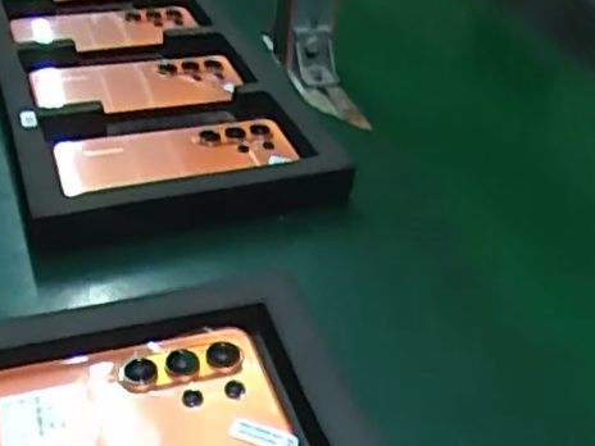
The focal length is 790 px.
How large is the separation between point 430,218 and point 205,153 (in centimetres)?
78.1

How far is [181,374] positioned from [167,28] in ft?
1.427

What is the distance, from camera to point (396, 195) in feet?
4.192

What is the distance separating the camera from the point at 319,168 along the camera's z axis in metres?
0.547

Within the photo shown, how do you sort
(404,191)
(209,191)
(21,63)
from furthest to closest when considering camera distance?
(404,191) > (21,63) > (209,191)

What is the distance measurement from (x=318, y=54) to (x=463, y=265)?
2.231 ft

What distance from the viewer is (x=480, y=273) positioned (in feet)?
4.319

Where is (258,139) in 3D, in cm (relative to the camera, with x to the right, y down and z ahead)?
(-3.0, -6.3, 59.5)

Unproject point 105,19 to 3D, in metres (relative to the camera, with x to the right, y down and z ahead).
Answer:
(-0.177, -0.188, 0.722)

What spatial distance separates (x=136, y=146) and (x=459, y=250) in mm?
855

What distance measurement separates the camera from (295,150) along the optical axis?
1.905ft

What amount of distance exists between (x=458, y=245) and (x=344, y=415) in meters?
1.014

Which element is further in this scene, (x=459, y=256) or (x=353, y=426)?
(x=459, y=256)

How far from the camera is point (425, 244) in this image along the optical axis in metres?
1.330

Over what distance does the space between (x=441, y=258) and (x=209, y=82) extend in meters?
0.779

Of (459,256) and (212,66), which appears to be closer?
(212,66)

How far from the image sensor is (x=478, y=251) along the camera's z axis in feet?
4.264

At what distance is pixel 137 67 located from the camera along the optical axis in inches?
25.62

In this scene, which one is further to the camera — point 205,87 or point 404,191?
point 404,191

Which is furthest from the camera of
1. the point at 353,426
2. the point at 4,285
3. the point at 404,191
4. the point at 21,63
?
the point at 404,191

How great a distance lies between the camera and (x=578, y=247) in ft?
4.017

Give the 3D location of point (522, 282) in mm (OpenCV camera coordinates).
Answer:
(354, 94, 1259)

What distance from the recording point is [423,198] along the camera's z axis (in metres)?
1.298
